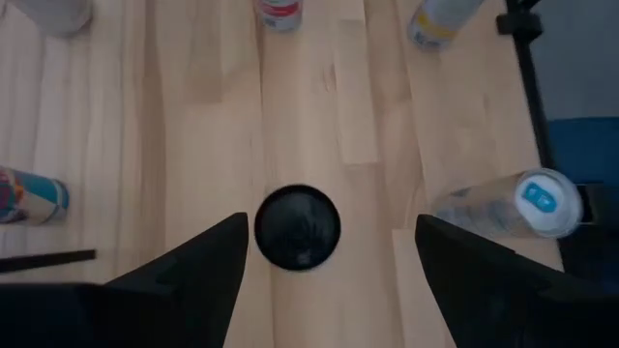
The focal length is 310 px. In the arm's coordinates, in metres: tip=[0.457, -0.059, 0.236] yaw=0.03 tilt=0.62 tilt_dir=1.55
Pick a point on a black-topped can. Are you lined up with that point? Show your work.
Black-topped can: at (297, 227)
Spot straight below the gripper: (323, 246)
Gap right in the image ≈ -0.017 m
Gap up in the image ≈ 0.012 m
Image right, in the arm's axes = (cos(yaw), sin(yaw)) = (cos(0.03), sin(0.03)) = (1.000, 0.030)
Image up, in the arm's axes = (-sin(yaw), cos(yaw)) = (-0.030, 1.000)
Move = gap right * image right + gap up * image up = -0.017 * (1.000, 0.030) + 0.012 * (-0.030, 1.000) = (-0.017, 0.011) m
Target = tip + move = (0.457, -0.059) + (-0.017, 0.011) = (0.440, -0.048) m
Length of the move = sqrt((-0.017)^2 + 0.011^2) = 0.02025 m
Lined up (within 0.02 m)? 0.02025 >= 0.02, so no
